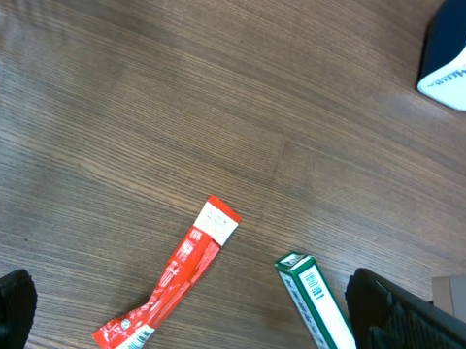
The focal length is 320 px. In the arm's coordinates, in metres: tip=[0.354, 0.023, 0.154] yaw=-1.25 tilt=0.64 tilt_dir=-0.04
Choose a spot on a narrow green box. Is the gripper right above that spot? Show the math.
Narrow green box: at (301, 275)
Where the gripper would land: (137, 243)
Error right in the image ≈ 0.128 m
Error up in the image ≈ -0.025 m
Image right, in the arm's axes = (cos(yaw), sin(yaw)) = (cos(-1.25), sin(-1.25)) = (0.315, -0.949)
Image up, in the arm's axes = (-sin(yaw), cos(yaw)) = (0.949, 0.315)
Move = error right · image right + error up · image up = 0.128 · (0.315, -0.949) + (-0.025) · (0.949, 0.315) = (0.017, -0.129) m
Target = tip + move = (0.354, 0.023) + (0.017, -0.129) = (0.371, -0.106) m
Length of the move = √(0.017² + (-0.129)²) = 0.130 m
Lined up (within 0.02 m)? 0.130 ≥ 0.02, so no
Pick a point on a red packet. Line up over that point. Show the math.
Red packet: at (124, 333)
Where the gripper would land: (137, 243)
Error right in the image ≈ -0.008 m
Error up in the image ≈ -0.067 m
Image right, in the arm's axes = (cos(yaw), sin(yaw)) = (cos(-1.25), sin(-1.25)) = (0.315, -0.949)
Image up, in the arm's axes = (-sin(yaw), cos(yaw)) = (0.949, 0.315)
Move = error right · image right + error up · image up = -0.008 · (0.315, -0.949) + (-0.067) · (0.949, 0.315) = (-0.066, -0.014) m
Target = tip + move = (0.354, 0.023) + (-0.066, -0.014) = (0.288, 0.009) m
Length of the move = √((-0.066)² + (-0.014)²) = 0.067 m
Lined up already (within 0.02 m)? 0.067 ≥ 0.02, so no
